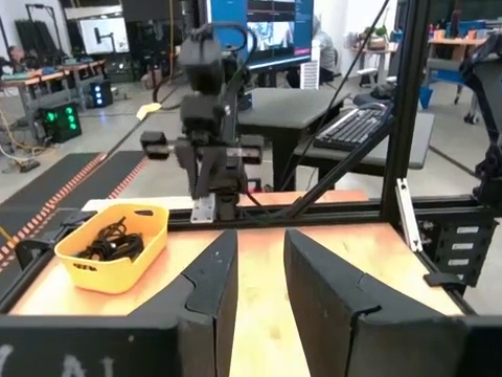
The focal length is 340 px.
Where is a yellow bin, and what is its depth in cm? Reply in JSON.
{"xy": [111, 276], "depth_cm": 55.7}
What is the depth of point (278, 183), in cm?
103.1
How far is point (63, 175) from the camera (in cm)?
332.7
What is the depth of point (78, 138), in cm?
444.8
